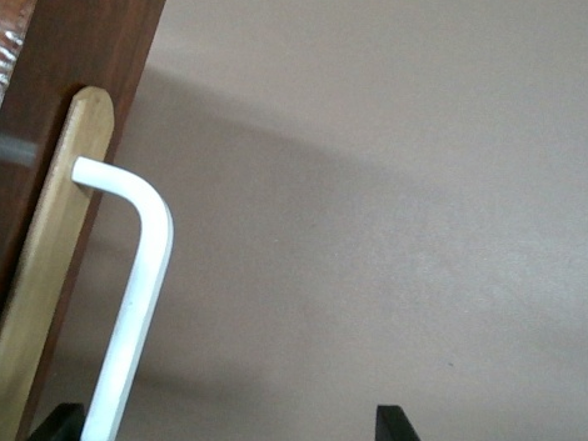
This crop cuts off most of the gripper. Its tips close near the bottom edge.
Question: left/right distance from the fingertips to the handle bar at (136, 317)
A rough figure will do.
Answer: Left by 24 millimeters

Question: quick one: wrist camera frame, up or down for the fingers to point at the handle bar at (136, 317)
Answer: Up

